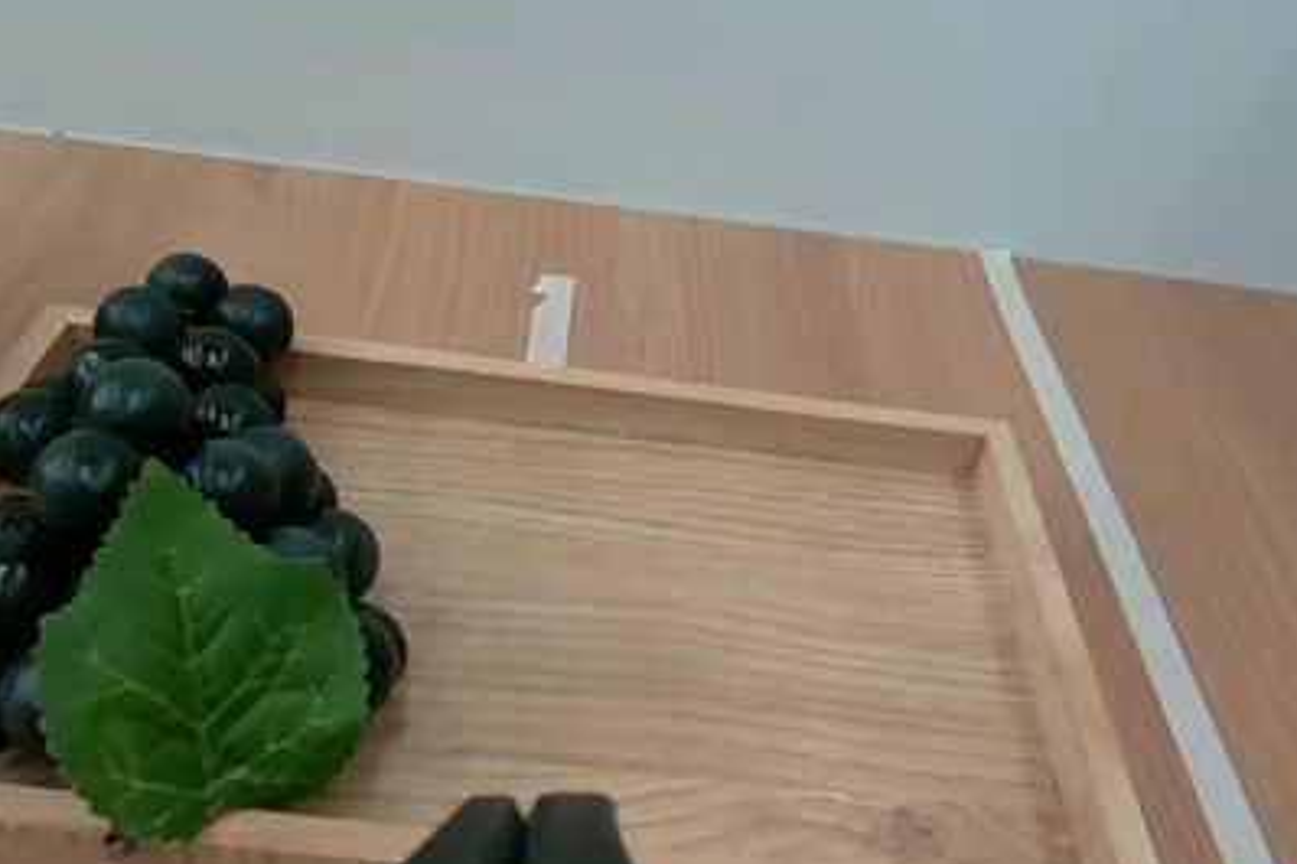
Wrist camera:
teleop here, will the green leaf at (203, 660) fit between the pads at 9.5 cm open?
yes
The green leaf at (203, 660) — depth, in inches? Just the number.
8.4
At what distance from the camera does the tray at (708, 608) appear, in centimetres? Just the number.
29.7
